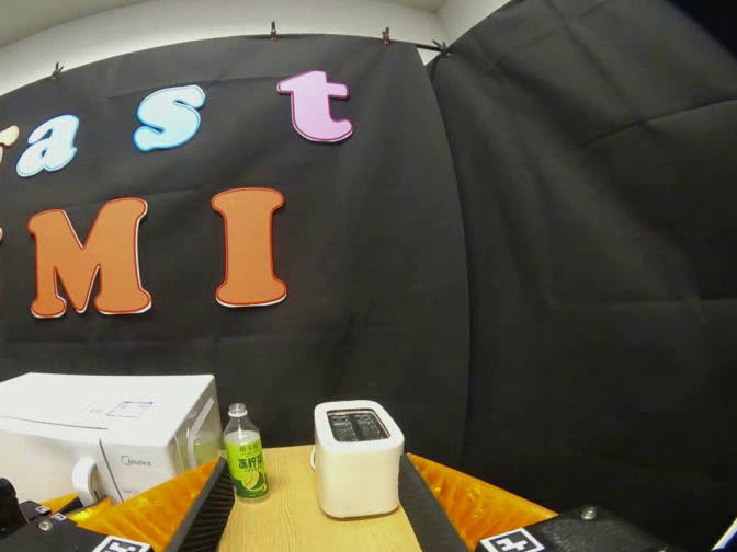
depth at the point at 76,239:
639 millimeters
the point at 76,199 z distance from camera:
650 millimeters
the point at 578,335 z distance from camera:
643 millimeters
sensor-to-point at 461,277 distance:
906 millimeters
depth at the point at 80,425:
262 millimeters
